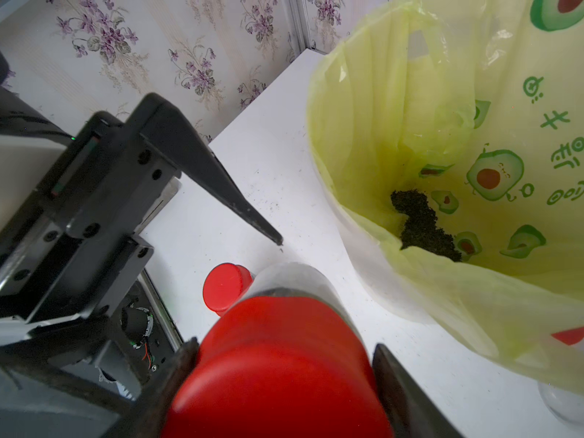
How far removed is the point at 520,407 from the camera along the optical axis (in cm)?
32.0

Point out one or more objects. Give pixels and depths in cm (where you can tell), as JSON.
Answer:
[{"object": "clear empty container", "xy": [569, 409]}, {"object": "red lid", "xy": [226, 285], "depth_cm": 34.1}]

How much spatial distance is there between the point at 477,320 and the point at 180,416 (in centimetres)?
14.0

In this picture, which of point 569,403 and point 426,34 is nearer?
point 426,34

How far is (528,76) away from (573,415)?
0.37 m

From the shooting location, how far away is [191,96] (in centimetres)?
63.1

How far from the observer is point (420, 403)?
6.9cm

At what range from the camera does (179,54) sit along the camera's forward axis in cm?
56.3

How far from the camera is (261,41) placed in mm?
679

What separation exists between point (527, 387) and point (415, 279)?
0.35 meters

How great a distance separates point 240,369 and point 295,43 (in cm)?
87.2

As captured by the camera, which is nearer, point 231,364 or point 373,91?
point 231,364

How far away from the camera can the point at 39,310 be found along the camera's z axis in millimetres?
114

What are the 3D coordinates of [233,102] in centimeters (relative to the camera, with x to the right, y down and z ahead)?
(-17.4, -32.2, 72.3)

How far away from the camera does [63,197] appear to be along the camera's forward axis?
0.10 meters

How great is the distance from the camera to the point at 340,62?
225mm

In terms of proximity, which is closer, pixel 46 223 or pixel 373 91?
pixel 46 223

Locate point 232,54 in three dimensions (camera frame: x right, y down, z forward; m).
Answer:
(-0.159, -0.408, 0.647)
